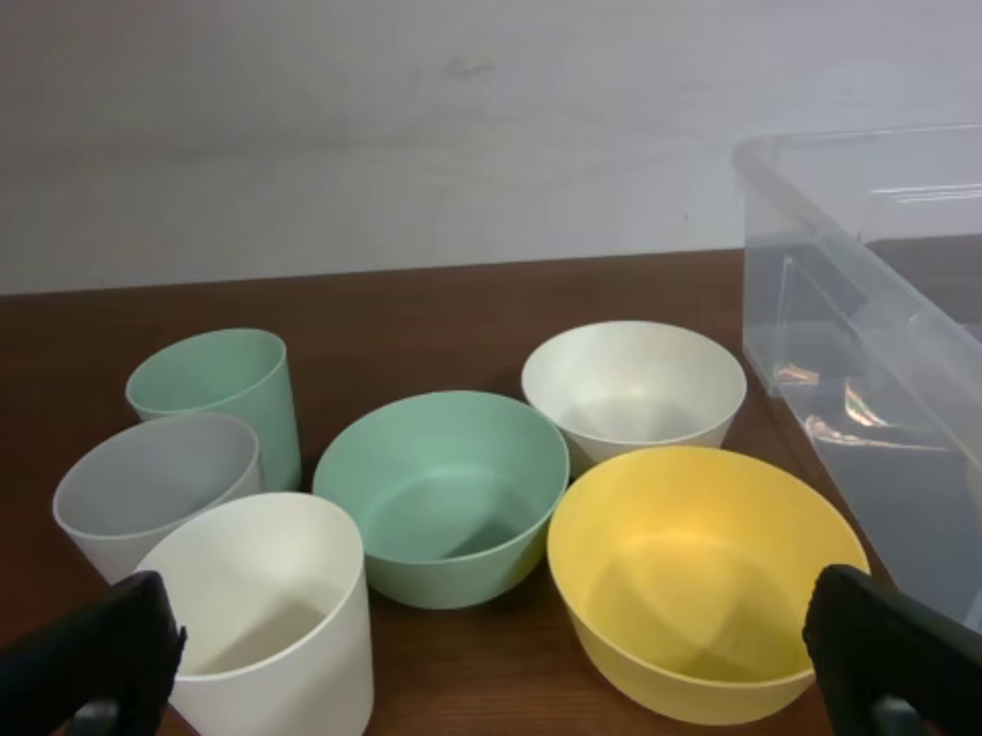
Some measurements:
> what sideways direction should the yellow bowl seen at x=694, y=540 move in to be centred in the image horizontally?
Left
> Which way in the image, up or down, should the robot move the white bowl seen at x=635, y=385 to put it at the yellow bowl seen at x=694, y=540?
Down
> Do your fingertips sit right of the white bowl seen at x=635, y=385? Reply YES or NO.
NO
